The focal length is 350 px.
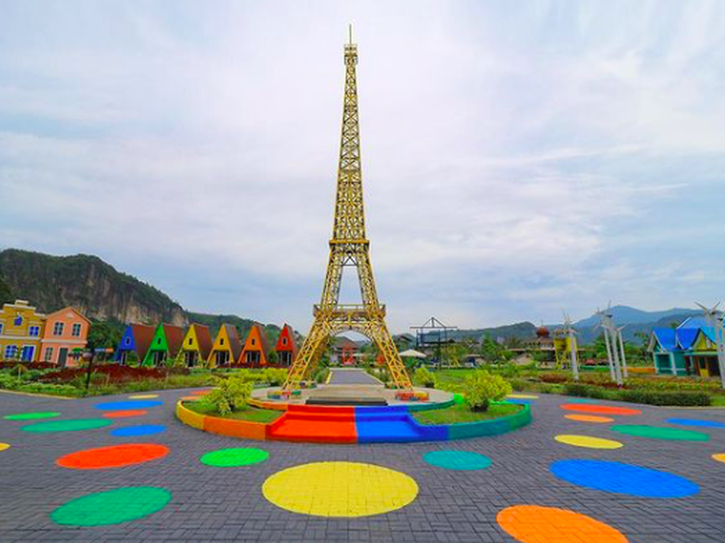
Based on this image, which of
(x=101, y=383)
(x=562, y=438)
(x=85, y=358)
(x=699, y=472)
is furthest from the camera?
(x=85, y=358)

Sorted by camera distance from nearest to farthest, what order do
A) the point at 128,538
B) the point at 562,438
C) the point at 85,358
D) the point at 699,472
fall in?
the point at 128,538
the point at 699,472
the point at 562,438
the point at 85,358

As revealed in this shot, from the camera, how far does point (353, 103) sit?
24967 mm

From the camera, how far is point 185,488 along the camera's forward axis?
271 inches

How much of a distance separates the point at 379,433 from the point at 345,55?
2530cm

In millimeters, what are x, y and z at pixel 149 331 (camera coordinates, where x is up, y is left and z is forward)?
(-8428, 29898, 48472)

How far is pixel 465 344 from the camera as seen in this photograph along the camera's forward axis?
80087 millimetres

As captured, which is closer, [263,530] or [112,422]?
[263,530]

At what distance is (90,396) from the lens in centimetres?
2033

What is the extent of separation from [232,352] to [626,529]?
154ft

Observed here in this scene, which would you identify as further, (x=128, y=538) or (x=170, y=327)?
(x=170, y=327)

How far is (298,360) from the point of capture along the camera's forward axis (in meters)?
18.8

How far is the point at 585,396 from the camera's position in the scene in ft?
76.7

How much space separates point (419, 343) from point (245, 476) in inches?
2789

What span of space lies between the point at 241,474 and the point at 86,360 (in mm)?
41196

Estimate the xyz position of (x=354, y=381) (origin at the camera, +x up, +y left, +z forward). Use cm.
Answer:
(-1067, 86, 3442)

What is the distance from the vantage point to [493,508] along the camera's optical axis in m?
6.31

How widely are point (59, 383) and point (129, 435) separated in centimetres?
1684

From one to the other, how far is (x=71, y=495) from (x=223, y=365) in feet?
137

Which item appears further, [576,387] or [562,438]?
[576,387]

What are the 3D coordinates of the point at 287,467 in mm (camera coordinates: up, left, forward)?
(-4647, 1786, 8335)

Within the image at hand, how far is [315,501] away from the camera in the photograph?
6.44 meters

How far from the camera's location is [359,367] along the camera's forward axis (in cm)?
7358
